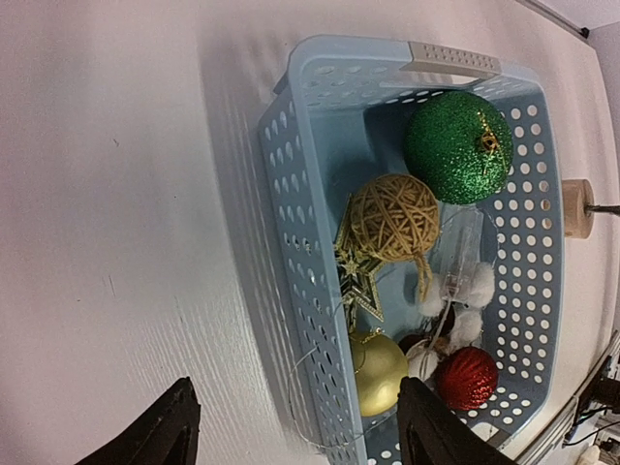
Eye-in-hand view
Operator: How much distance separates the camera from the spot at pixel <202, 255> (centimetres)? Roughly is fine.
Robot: 19 centimetres.
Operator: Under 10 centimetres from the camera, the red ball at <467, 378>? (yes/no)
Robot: No.
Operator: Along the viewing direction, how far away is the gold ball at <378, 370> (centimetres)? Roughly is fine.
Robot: 18 centimetres.
